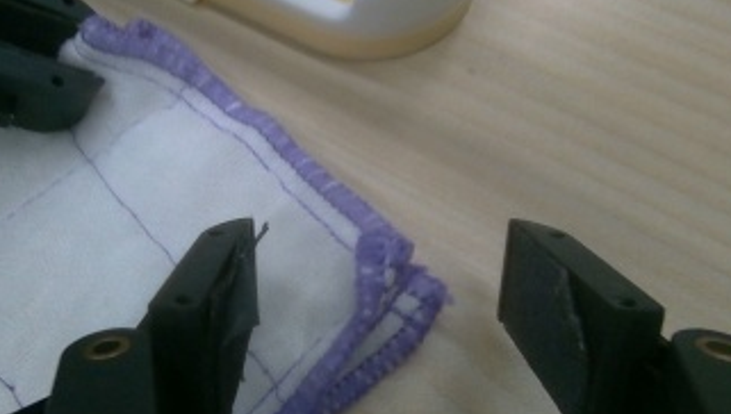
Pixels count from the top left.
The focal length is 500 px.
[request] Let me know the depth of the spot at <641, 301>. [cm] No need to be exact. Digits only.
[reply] 7
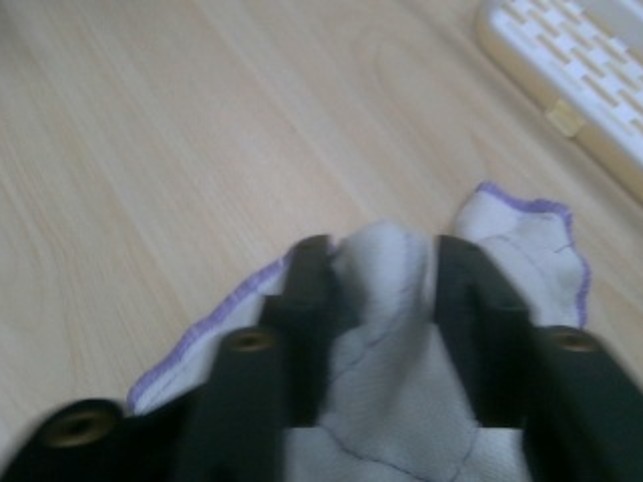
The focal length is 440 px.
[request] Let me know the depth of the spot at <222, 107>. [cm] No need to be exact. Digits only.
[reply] 20
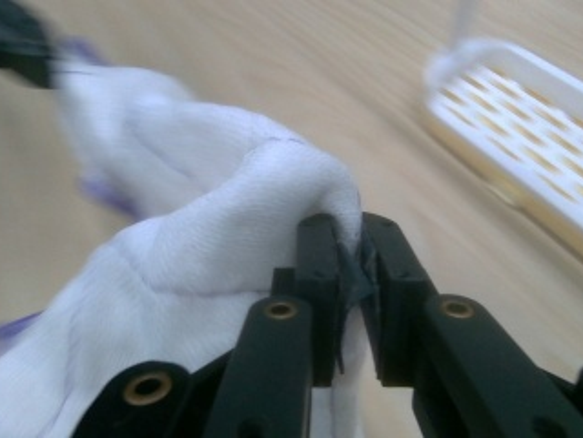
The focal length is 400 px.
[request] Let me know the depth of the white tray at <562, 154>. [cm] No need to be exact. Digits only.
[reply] 19
